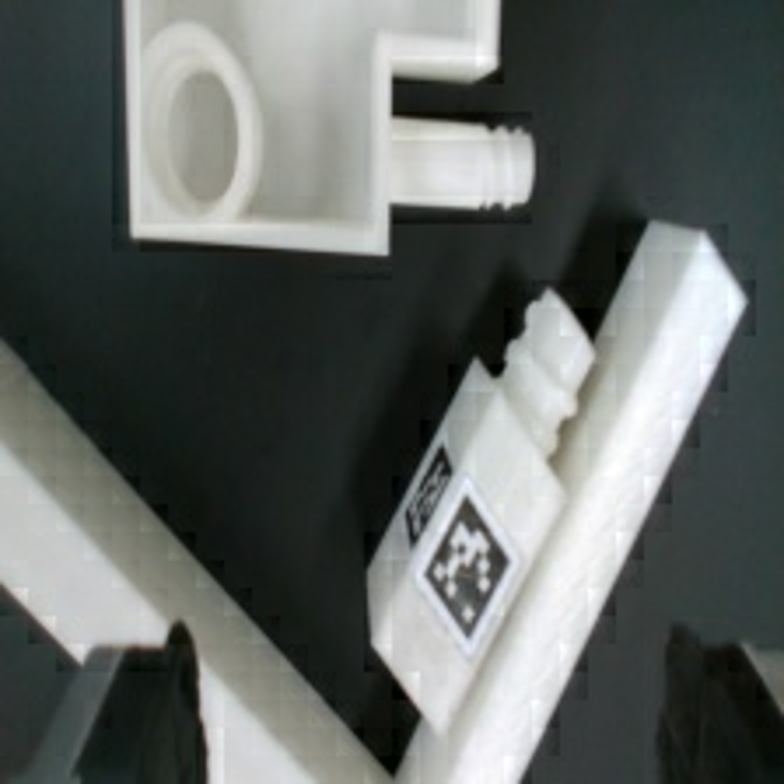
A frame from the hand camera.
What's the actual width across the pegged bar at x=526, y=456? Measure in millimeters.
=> 46 millimeters
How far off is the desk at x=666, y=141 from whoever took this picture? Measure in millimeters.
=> 197 millimeters
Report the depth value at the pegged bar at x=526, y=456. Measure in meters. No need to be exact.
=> 0.17 meters
